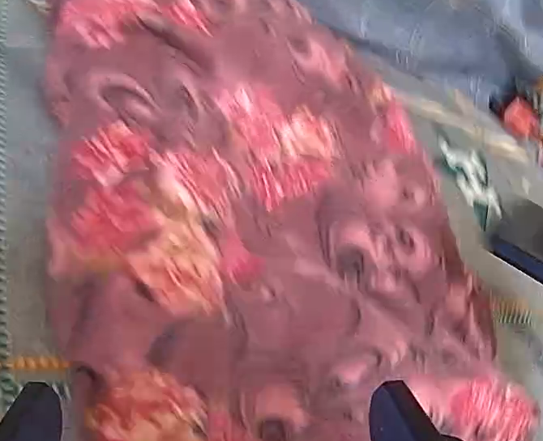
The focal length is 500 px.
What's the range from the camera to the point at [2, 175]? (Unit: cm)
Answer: 19.1 centimeters from the camera.
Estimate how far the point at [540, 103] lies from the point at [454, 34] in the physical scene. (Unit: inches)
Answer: The distance is about 7.4 inches.
